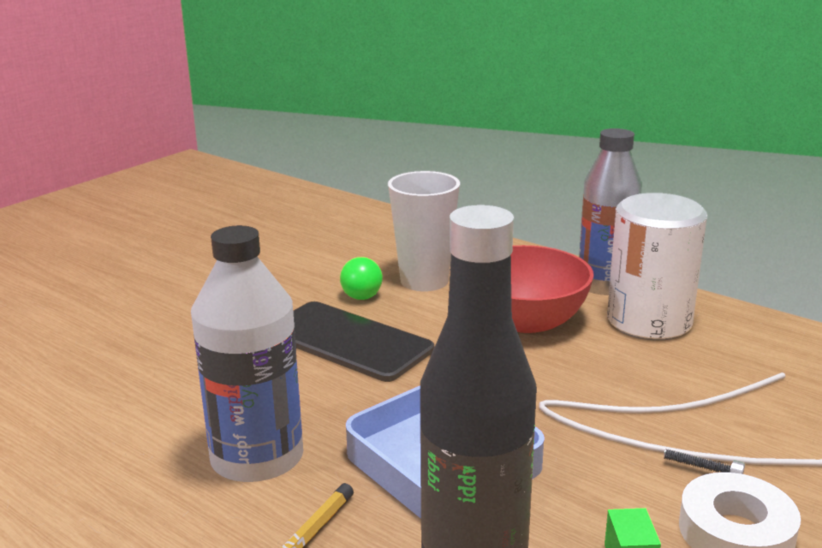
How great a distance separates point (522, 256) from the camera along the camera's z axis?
2.835ft

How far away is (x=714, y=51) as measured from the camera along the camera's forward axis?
3876mm

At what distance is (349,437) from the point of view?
639 millimetres

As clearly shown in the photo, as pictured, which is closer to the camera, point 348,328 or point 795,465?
point 795,465

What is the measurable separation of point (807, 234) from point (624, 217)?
266.8 centimetres

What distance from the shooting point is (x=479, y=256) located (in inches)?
16.94

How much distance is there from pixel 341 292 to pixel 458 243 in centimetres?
46.5

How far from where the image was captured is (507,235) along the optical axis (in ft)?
1.415

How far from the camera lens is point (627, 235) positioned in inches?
30.29

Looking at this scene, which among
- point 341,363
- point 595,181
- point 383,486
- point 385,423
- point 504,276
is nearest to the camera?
point 504,276

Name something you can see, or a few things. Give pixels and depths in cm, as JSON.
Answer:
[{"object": "ball", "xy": [360, 278], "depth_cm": 84.9}]

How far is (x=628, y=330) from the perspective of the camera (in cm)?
79.8

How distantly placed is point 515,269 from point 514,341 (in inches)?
16.28

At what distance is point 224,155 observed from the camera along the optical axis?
4.030 meters

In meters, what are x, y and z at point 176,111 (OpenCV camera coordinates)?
(-0.320, -0.222, 1.270)

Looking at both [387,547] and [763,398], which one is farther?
[763,398]

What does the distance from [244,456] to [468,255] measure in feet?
0.875

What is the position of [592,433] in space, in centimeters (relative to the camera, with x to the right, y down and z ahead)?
(13.1, 11.5, 67.0)
